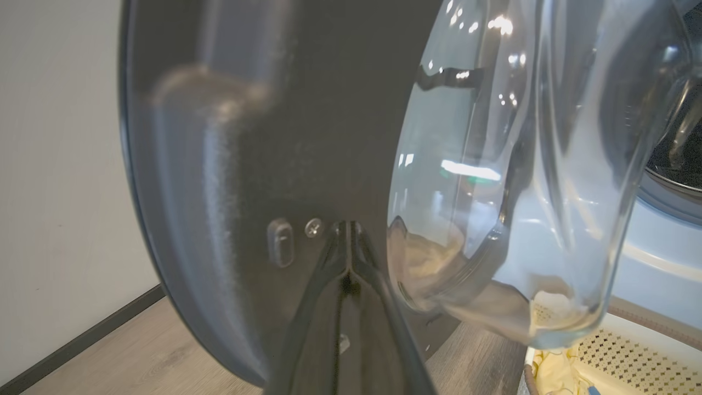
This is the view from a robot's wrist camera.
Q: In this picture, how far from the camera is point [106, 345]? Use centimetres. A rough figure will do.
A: approximately 66 centimetres
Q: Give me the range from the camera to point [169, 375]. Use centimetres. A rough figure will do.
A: approximately 58 centimetres
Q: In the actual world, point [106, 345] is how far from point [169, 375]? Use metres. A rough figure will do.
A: approximately 0.24 metres
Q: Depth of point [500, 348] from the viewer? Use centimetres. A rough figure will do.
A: approximately 52 centimetres
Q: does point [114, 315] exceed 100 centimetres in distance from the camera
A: no
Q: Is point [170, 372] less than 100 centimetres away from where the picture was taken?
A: yes
